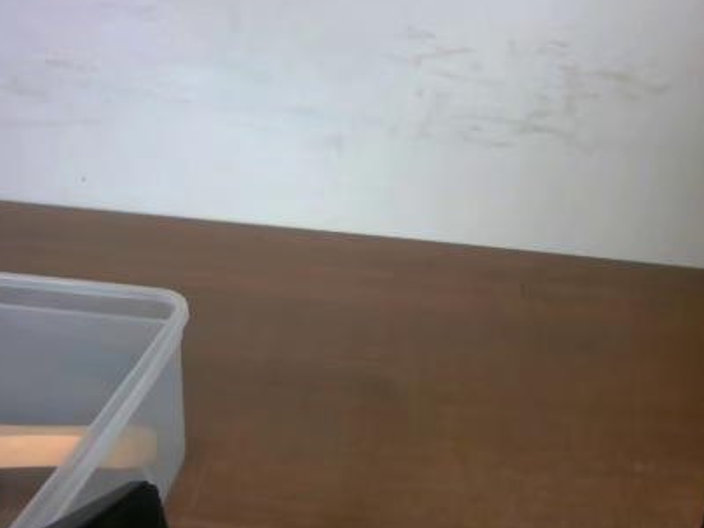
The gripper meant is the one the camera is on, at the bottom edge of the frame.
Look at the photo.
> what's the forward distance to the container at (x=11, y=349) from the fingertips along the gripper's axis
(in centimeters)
~18.6 cm
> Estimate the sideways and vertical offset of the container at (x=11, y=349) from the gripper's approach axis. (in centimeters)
22.3 cm left / 7.4 cm down
